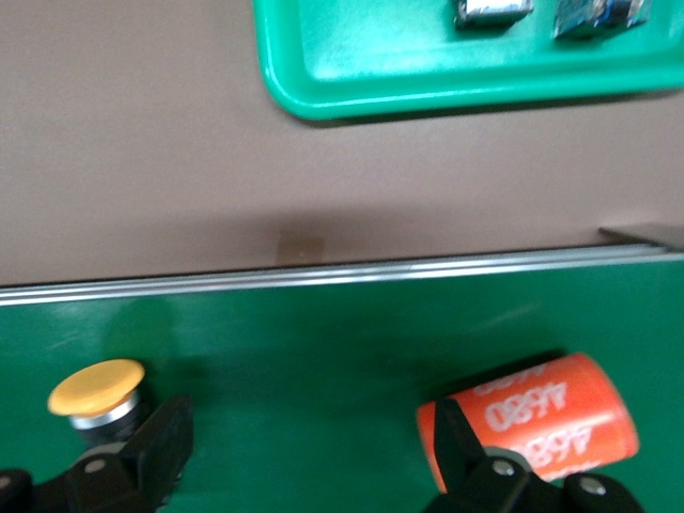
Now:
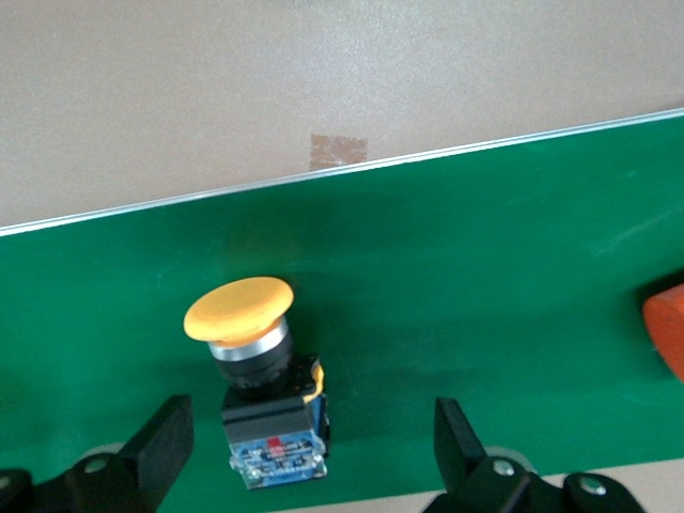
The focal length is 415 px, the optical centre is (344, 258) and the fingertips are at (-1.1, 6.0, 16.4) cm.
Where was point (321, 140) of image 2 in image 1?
[288, 235]
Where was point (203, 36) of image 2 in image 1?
[202, 149]
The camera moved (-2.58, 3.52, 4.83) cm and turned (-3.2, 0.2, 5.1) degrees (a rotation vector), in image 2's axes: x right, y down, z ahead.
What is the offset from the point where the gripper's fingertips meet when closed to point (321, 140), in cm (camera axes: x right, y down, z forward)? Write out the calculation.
In image 1: (288, 235)
Lens distortion: small
Corrected for the turn = (288, 235) rotated by (3.2, -0.2, -5.1) degrees = (283, 217)
Parallax in y = 217 − 140 = 77 px
Pixels from centre = 217 − 258 = -41 px
Depth = (focal length × move down − pixels from centre × move ahead) / parallax = (415 × 3.52 − (-41) × 4.83) / 77 = (1460.8 − (-198.03)) / 77 = 1658.83 / 77 = 21.5 cm
Right of the camera = (x − centre x) × depth / focal length = (321 − 344) × 21.5 / 415 = -1.2 cm
Down from the camera = (y − centre y) × depth / focal length = (140 − 258) × 21.5 / 415 = -6.1 cm
From the fingertips = (right, down, depth) − fingertips = (-1.2, -6.1, 21.5) − (-1.1, 6.0, 16.4) = (-0.1, -12.1, 5.1) cm
Between the fingers? no
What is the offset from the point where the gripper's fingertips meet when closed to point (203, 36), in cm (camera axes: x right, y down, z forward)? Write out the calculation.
In image 1: (202, 149)
Lens distortion: small
Corrected for the turn = (202, 149) rotated by (3.2, -0.2, -5.1) degrees = (188, 137)
Parallax in y = 137 − 36 = 101 px
Pixels from centre = 137 − 258 = -121 px
Depth = (focal length × move down − pixels from centre × move ahead) / parallax = (415 × 3.52 − (-121) × 4.83) / 101 = (1460.8 − (-584.43)) / 101 = 2045.23 / 101 = 20.2 cm
Right of the camera ≈ -7.0 cm
Down from the camera ≈ -10.9 cm
From the fingertips = (right, down, depth) − fingertips = (-7.0, -10.9, 20.2) − (-1.1, 6.0, 16.4) = (-5.9, -16.9, 3.8) cm
Between the fingers? no
